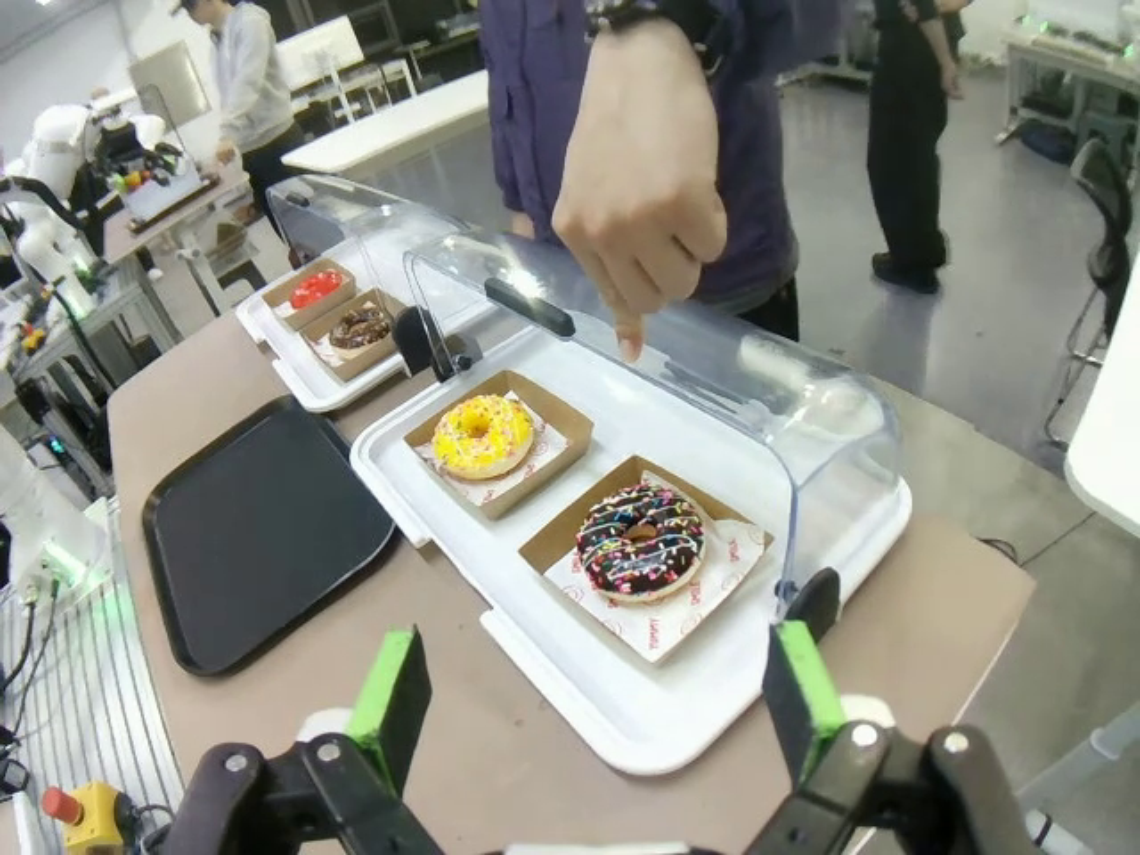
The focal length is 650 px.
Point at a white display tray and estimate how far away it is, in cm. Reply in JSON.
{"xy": [647, 716], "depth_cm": 38.8}
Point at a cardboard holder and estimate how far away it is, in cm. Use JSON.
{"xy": [547, 405], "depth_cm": 59.6}
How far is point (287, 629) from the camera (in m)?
0.52
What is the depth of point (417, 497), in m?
0.58
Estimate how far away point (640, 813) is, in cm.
35.2
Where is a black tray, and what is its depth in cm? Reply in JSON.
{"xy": [262, 526], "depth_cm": 62.2}
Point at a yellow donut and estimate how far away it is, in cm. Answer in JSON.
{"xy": [485, 435], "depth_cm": 57.6}
